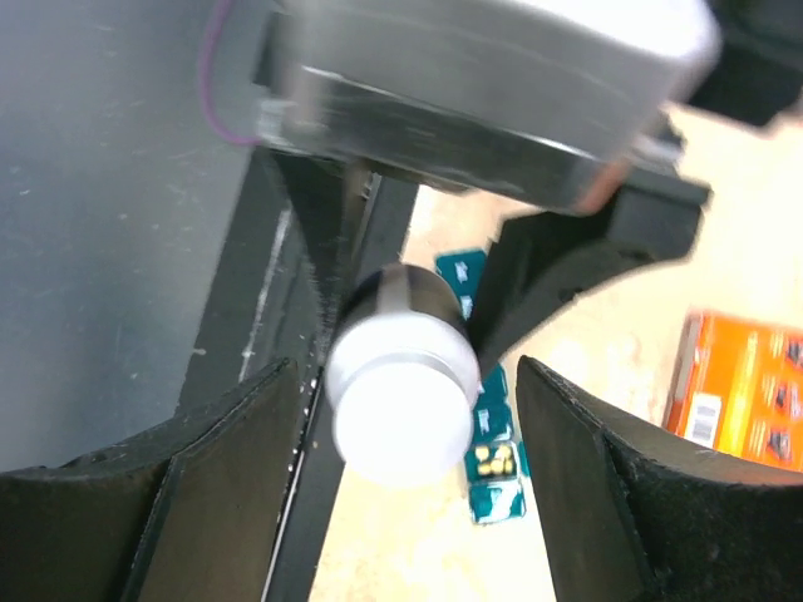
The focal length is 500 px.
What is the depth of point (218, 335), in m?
0.412
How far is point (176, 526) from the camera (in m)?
0.071
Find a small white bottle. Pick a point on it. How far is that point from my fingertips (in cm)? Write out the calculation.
Where the fingertips would meet: at (406, 368), depth ≈ 14.9 cm
Small white bottle: at (403, 370), depth ≈ 13.3 cm
Ahead = object depth - fingertip depth = 13.3 - 14.9 = -1.6 cm
Right of the fingertips ≈ -0.1 cm
Down from the fingertips ≈ -0.1 cm
Total distance = sqrt(ahead^2 + right^2 + down^2) = sqrt((-1.6)^2 + (-0.1)^2 + (-0.1)^2) = 1.6 cm
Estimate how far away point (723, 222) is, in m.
0.367
